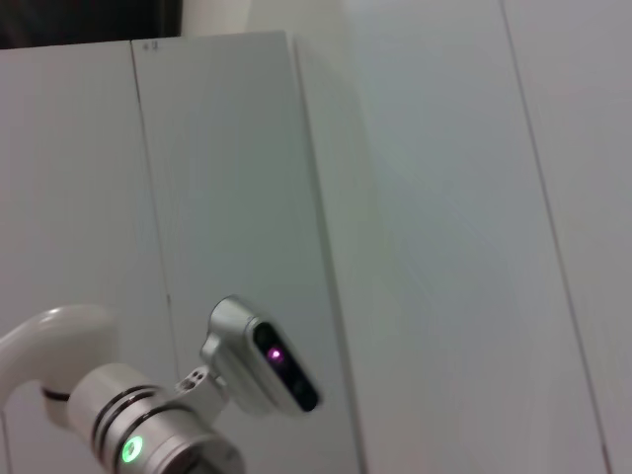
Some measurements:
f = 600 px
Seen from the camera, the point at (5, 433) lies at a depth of 3.9 ft.
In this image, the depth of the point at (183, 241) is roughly 4.2 ft.
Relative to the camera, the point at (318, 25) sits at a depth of 3.7 ft.
